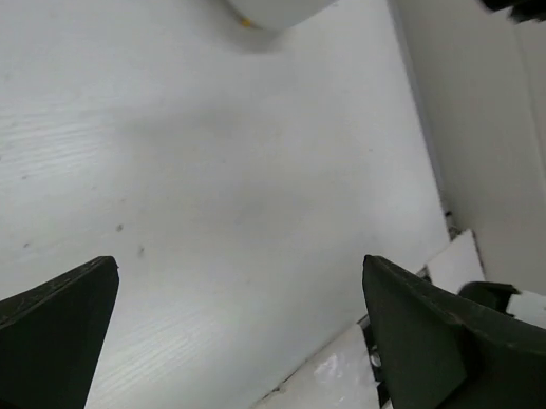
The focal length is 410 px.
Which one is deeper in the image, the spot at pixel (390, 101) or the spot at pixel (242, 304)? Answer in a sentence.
When the spot at pixel (242, 304) and the spot at pixel (390, 101) are compared by camera distance, the farther is the spot at pixel (390, 101).
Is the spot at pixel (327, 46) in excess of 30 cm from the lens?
Yes.
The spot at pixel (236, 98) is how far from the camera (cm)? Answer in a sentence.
Relative to the camera, the spot at pixel (236, 98) sits at a depth of 43.7 cm.
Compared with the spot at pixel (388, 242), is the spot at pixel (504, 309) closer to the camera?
Yes.
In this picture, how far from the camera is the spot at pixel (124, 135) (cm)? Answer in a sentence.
From the viewpoint of this photo, the spot at pixel (124, 135) is 34.4 cm away.
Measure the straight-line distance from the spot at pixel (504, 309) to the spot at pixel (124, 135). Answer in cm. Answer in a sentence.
Measured in 3D, the distance from the spot at pixel (504, 309) to the spot at pixel (124, 135) is 44.5 cm.
